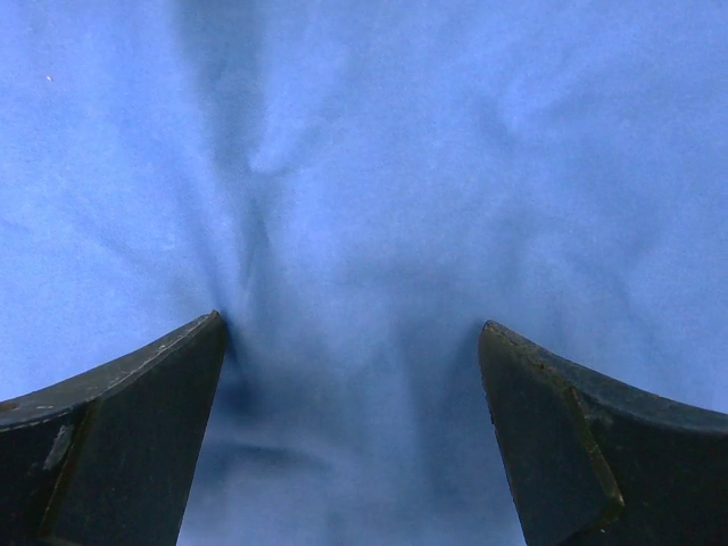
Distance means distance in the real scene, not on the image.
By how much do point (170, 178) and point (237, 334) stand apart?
0.178 feet

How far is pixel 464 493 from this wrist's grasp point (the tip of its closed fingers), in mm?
67

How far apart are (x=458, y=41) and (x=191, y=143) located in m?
0.092

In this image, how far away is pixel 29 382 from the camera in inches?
5.59

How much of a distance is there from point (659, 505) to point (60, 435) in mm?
88

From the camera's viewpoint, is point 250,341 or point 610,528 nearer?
point 610,528

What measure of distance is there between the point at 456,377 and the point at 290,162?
89 mm

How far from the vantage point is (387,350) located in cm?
14.7

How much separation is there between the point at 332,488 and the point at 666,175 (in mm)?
154

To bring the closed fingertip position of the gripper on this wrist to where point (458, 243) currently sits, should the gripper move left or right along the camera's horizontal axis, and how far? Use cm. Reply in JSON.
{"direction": "right", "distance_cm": 3.6}

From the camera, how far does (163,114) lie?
0.140m

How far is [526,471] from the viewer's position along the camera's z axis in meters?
0.108

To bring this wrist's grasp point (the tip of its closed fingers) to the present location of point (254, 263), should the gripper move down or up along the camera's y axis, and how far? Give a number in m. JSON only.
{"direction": "up", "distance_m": 0.023}

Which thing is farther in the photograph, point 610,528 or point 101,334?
point 101,334

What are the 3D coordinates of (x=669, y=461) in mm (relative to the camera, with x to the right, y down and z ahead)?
(42, 25, 58)

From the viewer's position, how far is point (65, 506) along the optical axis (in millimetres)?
69

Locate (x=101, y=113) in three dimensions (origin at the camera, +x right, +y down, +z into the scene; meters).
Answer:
(-0.080, -0.051, 0.139)

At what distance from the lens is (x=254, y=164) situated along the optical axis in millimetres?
142

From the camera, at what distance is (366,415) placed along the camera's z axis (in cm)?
14.8

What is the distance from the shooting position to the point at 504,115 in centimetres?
14.6

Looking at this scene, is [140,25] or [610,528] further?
[140,25]

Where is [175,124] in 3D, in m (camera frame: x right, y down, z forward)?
(-0.057, -0.048, 0.140)

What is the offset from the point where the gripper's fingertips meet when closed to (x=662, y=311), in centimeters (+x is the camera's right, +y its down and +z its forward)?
(10.7, -0.7, 0.2)

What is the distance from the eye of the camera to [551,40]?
14.6 cm

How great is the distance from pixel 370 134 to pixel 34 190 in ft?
0.355
